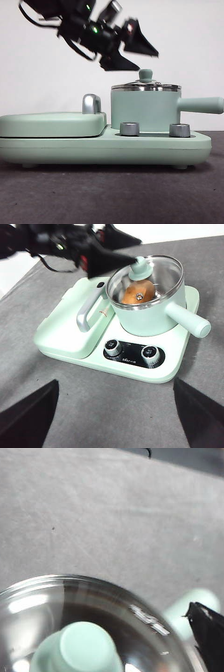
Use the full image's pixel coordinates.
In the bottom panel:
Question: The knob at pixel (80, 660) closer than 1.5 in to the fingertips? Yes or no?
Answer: yes

